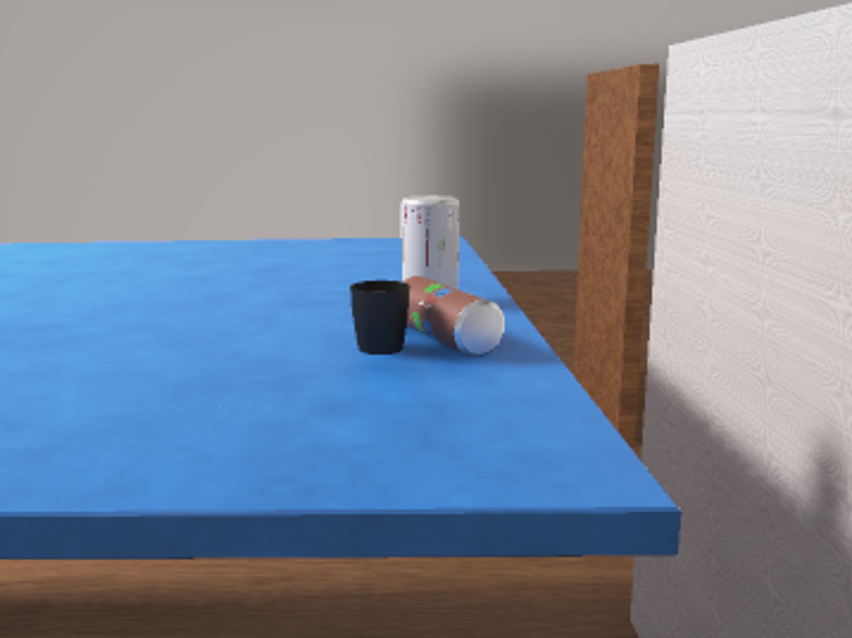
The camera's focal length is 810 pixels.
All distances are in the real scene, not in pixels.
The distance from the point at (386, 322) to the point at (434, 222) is 21 cm.
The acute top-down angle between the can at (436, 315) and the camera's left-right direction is 62°.
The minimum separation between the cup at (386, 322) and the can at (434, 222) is 14 cm.
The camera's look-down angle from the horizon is 14°.
